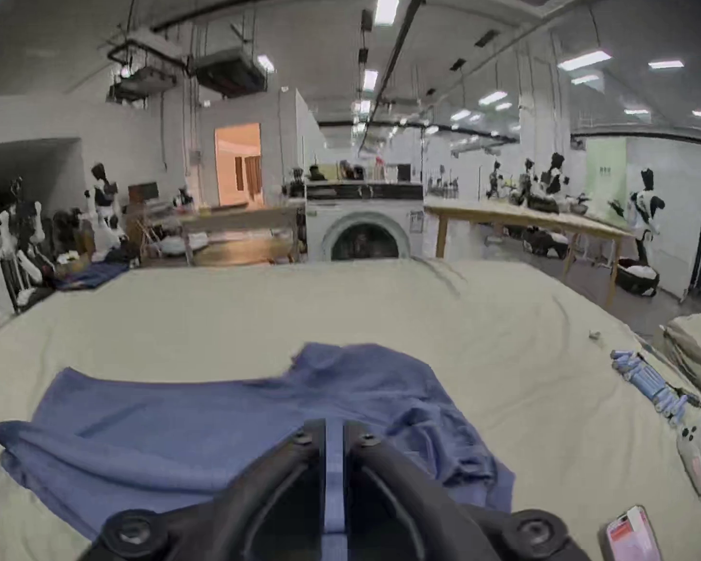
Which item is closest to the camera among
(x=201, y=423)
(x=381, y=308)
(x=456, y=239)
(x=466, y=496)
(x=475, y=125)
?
(x=466, y=496)

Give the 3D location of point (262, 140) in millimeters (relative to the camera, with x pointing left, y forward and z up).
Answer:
(1917, 5469, 3173)

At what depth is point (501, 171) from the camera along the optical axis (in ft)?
18.45

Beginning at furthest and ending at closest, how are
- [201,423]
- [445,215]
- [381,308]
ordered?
[445,215] > [381,308] > [201,423]

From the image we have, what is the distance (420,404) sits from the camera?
30.2cm

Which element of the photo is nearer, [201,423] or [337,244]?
[201,423]

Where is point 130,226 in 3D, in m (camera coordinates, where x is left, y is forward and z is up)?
(3.545, 3.449, 0.969)

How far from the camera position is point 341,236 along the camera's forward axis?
1372mm

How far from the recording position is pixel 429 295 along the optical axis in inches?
25.91

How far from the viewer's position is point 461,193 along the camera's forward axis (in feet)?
22.88

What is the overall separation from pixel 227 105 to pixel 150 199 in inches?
108.88

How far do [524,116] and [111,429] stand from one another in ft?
25.05

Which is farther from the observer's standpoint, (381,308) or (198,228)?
(198,228)

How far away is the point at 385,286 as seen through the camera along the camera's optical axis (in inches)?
28.12

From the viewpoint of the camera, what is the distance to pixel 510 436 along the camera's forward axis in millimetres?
261

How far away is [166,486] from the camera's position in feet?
0.60

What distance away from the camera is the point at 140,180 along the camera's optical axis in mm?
4259

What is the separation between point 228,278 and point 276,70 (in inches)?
351.18

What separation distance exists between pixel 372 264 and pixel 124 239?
12.103 ft

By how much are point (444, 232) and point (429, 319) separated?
96.1cm

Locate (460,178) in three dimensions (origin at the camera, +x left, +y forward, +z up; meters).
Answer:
(-3.034, 6.895, 2.836)

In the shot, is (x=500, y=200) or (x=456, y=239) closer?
(x=456, y=239)

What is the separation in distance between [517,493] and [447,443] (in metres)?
0.10
